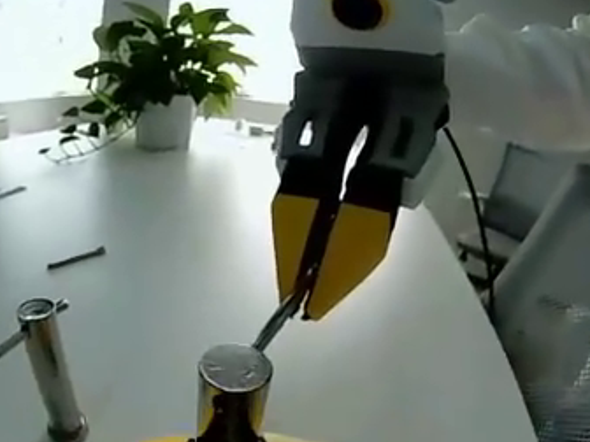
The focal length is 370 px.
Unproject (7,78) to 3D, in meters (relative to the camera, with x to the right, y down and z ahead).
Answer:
(-2.825, -1.655, 2.807)

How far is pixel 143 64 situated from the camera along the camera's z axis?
703 millimetres

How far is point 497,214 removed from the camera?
1.81 metres

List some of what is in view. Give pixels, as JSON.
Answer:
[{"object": "cotter pin", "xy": [276, 323]}]

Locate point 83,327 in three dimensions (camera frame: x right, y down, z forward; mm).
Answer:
(-119, 59, 180)

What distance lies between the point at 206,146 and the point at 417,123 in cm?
81.2

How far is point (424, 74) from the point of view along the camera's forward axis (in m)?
0.17

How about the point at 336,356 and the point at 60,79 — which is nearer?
the point at 336,356

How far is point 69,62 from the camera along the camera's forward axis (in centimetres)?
267.7

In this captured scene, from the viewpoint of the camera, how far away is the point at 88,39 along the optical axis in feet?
8.50

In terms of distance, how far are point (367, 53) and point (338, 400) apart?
168 millimetres

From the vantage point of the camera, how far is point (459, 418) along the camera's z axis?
0.17 m

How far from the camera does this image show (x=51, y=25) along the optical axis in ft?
8.52

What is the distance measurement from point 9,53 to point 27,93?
1.908ft

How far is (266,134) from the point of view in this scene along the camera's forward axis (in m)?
1.36

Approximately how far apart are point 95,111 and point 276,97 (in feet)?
6.28

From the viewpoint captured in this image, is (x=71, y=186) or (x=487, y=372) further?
(x=71, y=186)

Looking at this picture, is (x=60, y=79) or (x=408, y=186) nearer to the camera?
(x=408, y=186)
